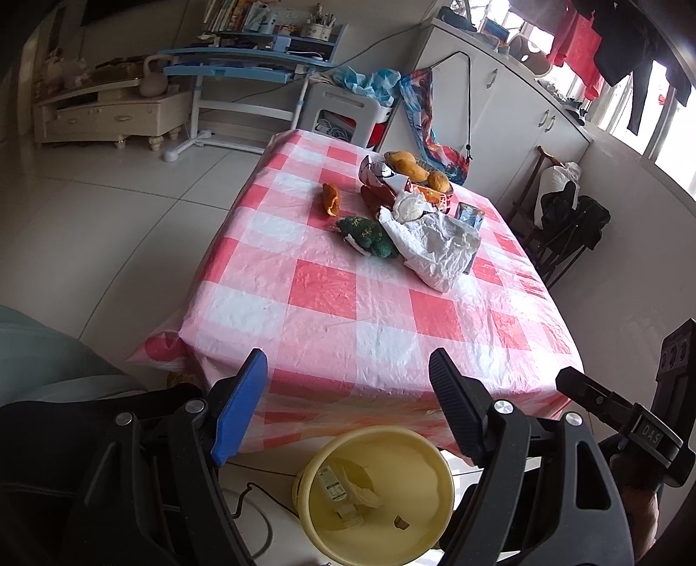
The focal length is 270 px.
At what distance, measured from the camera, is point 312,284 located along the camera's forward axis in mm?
224

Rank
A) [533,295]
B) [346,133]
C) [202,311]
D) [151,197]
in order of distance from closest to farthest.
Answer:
[202,311]
[533,295]
[151,197]
[346,133]

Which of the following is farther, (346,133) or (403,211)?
(346,133)

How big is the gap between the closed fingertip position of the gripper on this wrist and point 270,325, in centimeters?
7.5

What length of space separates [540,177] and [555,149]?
0.738 feet

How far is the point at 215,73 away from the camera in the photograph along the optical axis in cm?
69.0

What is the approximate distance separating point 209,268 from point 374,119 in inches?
44.54

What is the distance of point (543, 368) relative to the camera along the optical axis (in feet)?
0.80

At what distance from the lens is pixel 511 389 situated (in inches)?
8.36

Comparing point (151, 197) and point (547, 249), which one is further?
point (547, 249)

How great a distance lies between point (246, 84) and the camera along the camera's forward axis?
1121mm

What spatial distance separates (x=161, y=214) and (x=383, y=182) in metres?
0.88

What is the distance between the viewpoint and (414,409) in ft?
0.70

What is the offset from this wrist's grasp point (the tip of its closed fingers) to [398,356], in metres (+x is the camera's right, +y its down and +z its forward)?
(0.041, 0.023, 0.070)

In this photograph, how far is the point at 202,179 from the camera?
3.291 feet

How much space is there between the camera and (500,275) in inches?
13.94

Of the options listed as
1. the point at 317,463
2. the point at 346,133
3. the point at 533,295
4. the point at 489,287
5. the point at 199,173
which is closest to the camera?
the point at 317,463

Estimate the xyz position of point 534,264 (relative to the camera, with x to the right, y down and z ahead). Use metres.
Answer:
(1.053, -0.103, 1.224)

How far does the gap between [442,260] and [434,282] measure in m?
0.03

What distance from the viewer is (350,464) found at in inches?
17.41

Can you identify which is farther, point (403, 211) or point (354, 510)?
point (354, 510)

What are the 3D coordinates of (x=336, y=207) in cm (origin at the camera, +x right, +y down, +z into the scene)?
(-1.2, -8.7, 30.0)

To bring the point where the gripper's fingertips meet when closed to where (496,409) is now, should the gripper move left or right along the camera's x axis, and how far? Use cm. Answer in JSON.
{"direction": "right", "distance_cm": 4.7}

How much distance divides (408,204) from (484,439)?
0.874ft

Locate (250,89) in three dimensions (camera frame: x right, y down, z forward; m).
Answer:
(-0.534, -1.081, 1.145)

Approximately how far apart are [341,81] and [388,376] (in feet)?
4.18

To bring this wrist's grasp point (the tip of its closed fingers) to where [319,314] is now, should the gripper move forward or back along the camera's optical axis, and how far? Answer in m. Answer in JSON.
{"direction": "forward", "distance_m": 0.075}
